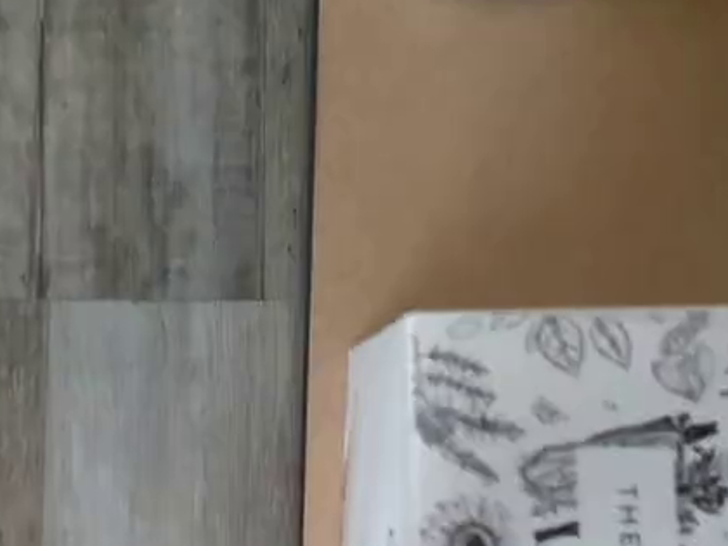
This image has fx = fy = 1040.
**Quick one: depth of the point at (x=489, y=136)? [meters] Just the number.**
0.351

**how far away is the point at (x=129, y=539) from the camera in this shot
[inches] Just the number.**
15.7

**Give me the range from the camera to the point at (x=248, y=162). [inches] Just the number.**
16.5

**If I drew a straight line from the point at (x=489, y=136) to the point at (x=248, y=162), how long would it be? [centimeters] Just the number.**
11.2

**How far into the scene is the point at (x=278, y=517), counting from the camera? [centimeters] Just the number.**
40.5

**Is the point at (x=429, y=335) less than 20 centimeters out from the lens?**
yes

